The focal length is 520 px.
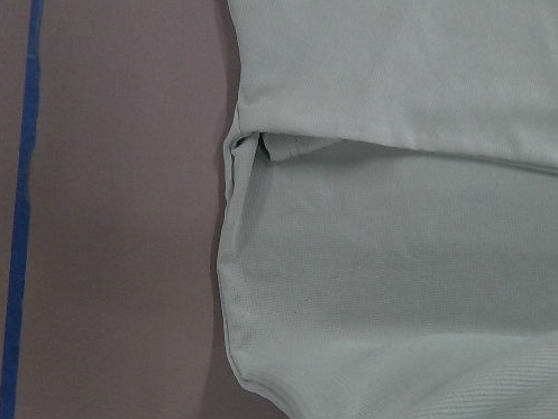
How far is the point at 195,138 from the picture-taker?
369mm

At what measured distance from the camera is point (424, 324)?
379 mm

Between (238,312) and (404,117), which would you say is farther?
(404,117)

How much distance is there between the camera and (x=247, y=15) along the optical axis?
0.38 metres

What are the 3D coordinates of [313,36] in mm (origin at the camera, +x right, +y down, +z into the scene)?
(25, -126, 384)

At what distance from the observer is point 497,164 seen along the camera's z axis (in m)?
0.40

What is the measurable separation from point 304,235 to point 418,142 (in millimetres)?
110

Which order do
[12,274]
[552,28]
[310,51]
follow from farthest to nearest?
[552,28] > [310,51] > [12,274]

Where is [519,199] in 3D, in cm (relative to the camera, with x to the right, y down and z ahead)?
(18.3, -0.8, 39.6)

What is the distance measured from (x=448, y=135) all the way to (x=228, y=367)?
9.21 inches

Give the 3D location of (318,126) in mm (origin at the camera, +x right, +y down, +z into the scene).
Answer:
(28, -60, 379)

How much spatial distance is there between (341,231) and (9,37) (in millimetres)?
262

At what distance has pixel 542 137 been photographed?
0.40 meters

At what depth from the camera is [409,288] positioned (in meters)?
0.38

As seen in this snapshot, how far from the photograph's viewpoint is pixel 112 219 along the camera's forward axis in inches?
14.03

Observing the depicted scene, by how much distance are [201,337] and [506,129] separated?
0.27 m

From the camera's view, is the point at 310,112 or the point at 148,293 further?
the point at 310,112

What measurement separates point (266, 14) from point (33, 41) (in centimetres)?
16.1

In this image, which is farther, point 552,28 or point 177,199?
point 552,28

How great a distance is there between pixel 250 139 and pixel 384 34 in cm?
12.8

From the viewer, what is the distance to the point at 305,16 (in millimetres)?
384

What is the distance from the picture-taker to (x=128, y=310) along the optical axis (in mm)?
353

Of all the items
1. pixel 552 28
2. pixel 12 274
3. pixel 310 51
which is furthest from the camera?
pixel 552 28
